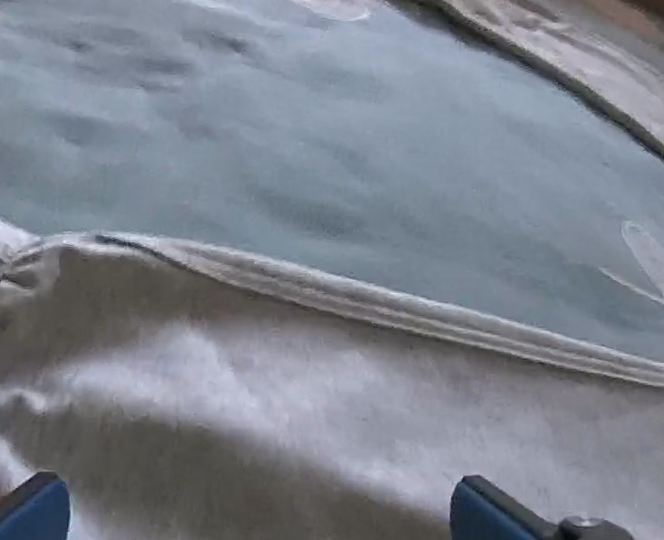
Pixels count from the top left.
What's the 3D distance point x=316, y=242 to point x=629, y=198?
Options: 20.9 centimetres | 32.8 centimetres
20.9 centimetres
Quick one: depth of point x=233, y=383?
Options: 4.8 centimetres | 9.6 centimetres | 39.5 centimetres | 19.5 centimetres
19.5 centimetres
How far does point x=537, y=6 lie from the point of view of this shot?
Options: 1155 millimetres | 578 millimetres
578 millimetres
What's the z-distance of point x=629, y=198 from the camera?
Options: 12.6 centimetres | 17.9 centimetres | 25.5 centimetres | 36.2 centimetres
36.2 centimetres
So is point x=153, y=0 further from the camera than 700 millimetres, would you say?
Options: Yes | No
No
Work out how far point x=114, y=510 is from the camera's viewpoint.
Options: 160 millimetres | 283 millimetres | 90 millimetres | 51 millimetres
160 millimetres
